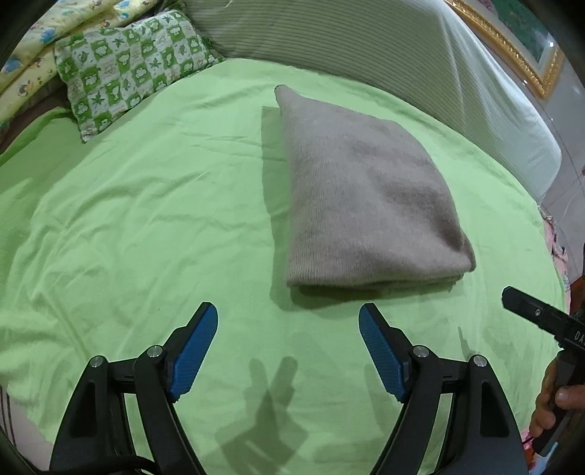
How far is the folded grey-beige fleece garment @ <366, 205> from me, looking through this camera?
Maybe 0.199 m.
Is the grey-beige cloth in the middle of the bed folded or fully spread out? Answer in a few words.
Folded
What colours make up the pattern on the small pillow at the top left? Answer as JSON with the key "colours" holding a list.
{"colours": ["green", "white"]}
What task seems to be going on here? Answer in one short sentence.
Someone seems to be using grippers to fold or handle a piece of cloth on a bed.
